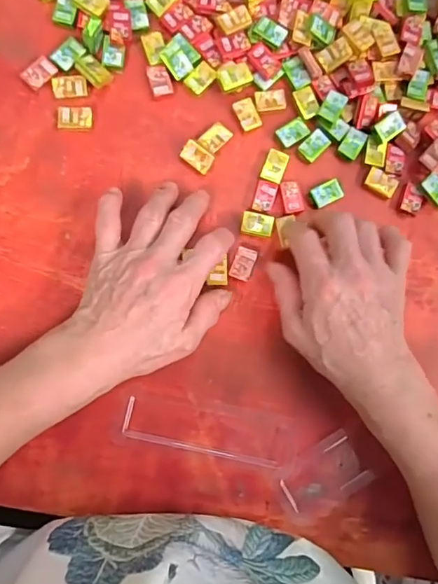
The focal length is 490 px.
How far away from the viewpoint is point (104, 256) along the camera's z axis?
1.132ft

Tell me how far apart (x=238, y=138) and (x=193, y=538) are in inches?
11.91

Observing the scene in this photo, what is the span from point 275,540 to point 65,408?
172 mm

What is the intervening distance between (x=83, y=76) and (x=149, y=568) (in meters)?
0.35

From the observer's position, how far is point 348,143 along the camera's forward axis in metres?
0.41

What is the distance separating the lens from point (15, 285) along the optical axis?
1.236ft

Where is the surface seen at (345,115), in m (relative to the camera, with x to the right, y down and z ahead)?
(0.105, -0.147, 0.413)

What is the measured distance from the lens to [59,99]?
391mm

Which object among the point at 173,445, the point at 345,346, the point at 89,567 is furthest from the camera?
the point at 173,445

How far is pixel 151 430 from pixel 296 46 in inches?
12.96

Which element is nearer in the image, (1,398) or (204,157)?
(1,398)

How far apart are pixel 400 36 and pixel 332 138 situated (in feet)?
0.33

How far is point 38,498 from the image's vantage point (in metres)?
0.35

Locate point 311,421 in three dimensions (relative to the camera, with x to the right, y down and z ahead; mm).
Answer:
(73, 102, 382)

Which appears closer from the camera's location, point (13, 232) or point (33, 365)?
point (33, 365)

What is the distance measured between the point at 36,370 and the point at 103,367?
41 millimetres

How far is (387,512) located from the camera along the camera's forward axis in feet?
1.23

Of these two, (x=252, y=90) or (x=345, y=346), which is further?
(x=252, y=90)

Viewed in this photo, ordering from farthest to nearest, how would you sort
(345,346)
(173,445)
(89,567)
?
(173,445)
(345,346)
(89,567)

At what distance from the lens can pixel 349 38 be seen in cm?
40.4

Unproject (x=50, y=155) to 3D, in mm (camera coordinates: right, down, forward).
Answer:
(-132, -107, 391)

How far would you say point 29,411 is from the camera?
29.9cm

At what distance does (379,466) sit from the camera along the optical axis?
378 mm
